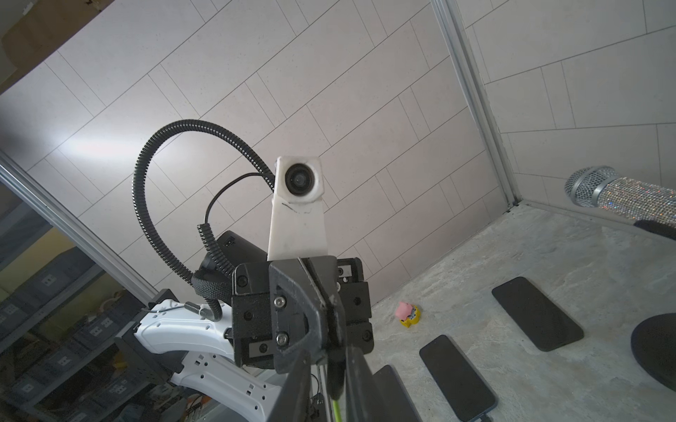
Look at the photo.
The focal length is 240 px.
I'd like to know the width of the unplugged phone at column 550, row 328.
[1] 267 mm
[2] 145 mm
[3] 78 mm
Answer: [3]
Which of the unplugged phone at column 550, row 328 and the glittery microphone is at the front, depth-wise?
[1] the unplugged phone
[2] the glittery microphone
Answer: [2]
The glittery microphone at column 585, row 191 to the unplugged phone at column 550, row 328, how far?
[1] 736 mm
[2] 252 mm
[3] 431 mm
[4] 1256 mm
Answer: [2]
